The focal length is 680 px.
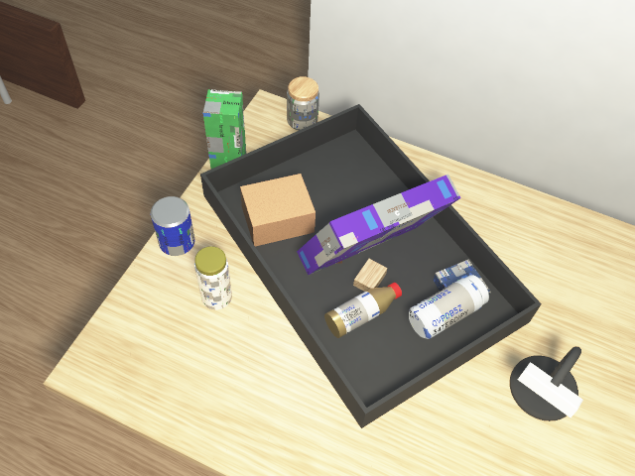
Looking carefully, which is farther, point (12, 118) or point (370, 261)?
point (12, 118)

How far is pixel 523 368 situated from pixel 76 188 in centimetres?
169.3

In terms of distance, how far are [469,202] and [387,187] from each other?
0.598ft

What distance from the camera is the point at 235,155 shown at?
4.744 ft

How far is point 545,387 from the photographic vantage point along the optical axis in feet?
3.29

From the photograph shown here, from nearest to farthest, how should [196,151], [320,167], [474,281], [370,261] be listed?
[474,281] < [370,261] < [320,167] < [196,151]

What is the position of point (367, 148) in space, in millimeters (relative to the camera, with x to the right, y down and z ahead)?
(115, -206, 1565)

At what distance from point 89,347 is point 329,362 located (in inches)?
17.76

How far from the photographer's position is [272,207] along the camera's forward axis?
1370 mm

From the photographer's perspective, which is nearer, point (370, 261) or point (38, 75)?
point (370, 261)

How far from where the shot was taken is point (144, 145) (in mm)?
2488

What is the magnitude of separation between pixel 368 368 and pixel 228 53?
187.3 cm

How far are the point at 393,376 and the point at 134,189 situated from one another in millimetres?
1424

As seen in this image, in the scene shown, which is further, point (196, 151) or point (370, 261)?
point (196, 151)

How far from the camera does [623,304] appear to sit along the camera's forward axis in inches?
53.68

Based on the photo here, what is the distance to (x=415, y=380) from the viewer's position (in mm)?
1176

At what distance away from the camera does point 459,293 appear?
4.100ft

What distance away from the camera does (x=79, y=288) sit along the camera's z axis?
214.8 centimetres

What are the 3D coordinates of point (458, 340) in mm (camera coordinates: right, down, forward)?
(270, 196, 1302)

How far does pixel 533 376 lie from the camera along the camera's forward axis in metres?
1.01

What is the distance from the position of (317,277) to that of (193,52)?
1.71 meters

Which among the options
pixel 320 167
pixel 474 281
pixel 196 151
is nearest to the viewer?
pixel 474 281

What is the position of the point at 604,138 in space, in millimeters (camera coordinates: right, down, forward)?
(726, -252, 1725)
